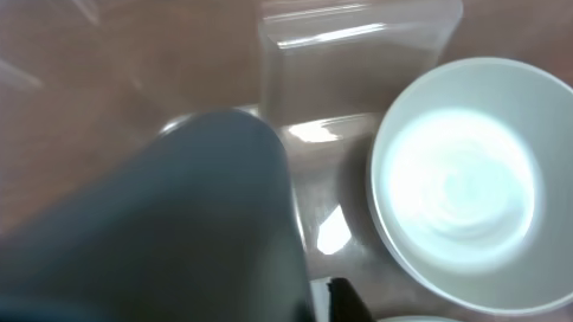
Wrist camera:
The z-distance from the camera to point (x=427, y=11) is 16.2 centimeters.
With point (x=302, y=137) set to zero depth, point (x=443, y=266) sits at -4.6 centimeters.
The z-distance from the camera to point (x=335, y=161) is 24.8 centimeters.
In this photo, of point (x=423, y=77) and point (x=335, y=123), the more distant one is point (x=335, y=123).
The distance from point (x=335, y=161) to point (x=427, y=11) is 11.2 centimeters.
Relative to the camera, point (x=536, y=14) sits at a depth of 26.1 centimeters.
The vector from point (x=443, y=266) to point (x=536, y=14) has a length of 19.4 centimeters.
